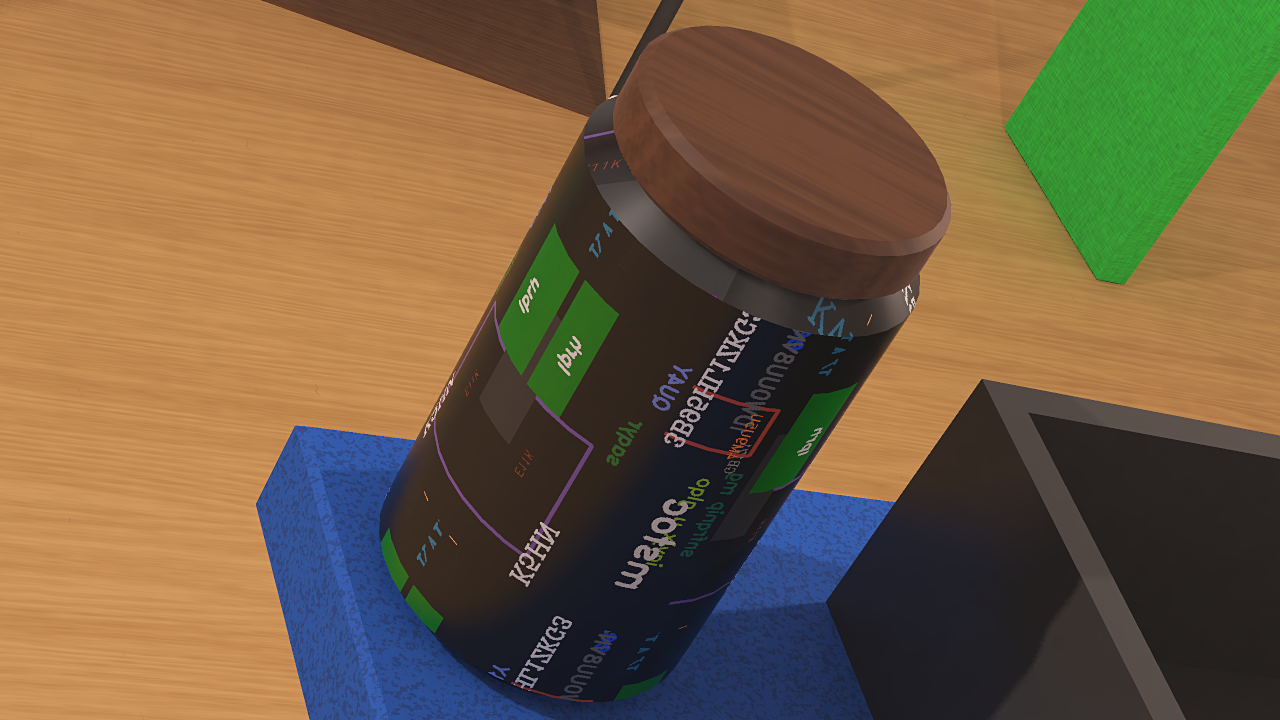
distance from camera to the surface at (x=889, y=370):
243.2 cm
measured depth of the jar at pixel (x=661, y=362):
48.2 cm
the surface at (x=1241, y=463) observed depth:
59.9 cm
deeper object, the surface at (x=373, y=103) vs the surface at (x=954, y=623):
the surface at (x=373, y=103)
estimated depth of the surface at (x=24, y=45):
220.3 cm
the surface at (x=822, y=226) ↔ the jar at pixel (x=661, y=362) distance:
4.1 cm
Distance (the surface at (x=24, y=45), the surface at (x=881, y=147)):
181.4 cm
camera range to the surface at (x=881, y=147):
50.1 cm
